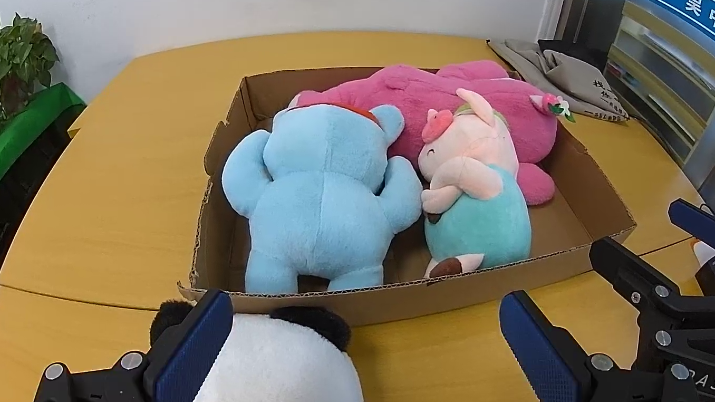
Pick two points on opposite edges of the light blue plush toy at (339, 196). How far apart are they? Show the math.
Real size: about 17.8 cm
Endpoints: (233, 208), (421, 187)
Size in the image = sqrt((421 - 233)^2 + (208 - 187)^2) = 189 px
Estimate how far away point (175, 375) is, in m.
0.063
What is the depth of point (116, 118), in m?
0.509
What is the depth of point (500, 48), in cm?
76.8
